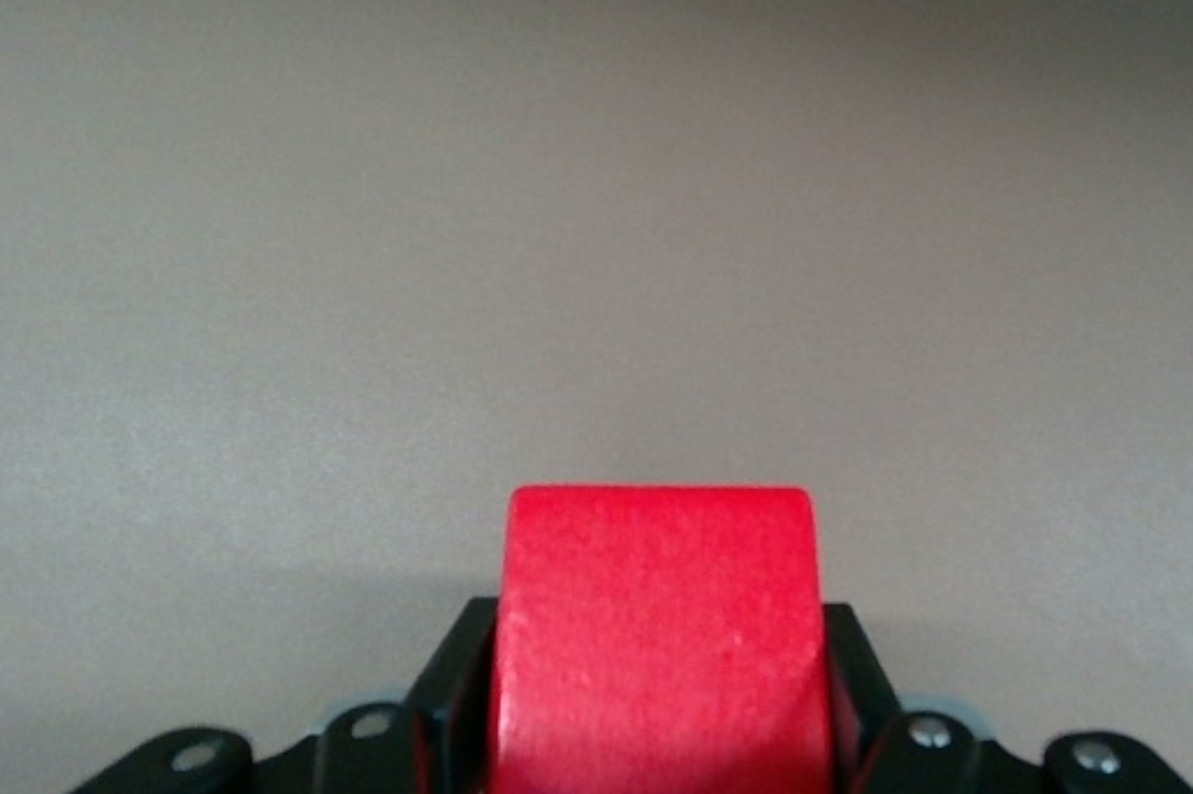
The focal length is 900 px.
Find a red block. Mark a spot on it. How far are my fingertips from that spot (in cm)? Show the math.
Where the fingertips would meet: pixel (669, 651), depth ≈ 16.4 cm
Red block: pixel (659, 686), depth ≈ 13.4 cm
Forward = object depth - fingertip depth = 13.4 - 16.4 = -3.0 cm
Right of the fingertips ≈ 0.0 cm
Down from the fingertips ≈ -0.6 cm
Total distance = sqrt(forward^2 + right^2 + down^2) = sqrt((-3.0)^2 + 0.0^2 + (-0.6)^2) = 3.1 cm
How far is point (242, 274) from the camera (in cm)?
25.6
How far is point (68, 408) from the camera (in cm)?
23.9
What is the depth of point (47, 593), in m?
0.224
